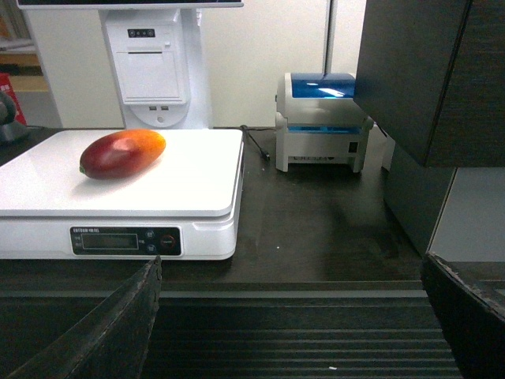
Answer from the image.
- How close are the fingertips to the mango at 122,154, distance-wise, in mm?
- 360 millimeters
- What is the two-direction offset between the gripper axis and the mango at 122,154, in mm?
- 186 millimeters to the left, 87 millimeters down
